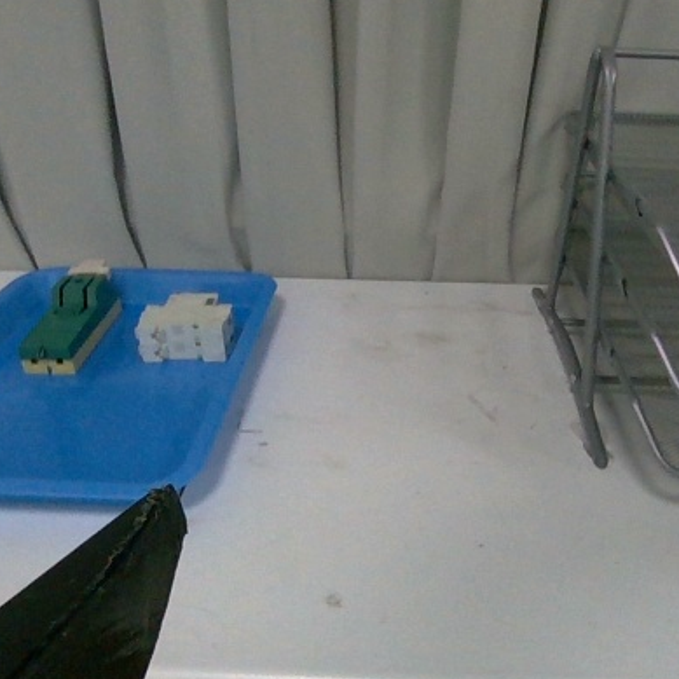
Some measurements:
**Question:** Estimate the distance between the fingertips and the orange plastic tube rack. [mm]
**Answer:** This photo doesn't show any orange plastic tube rack.

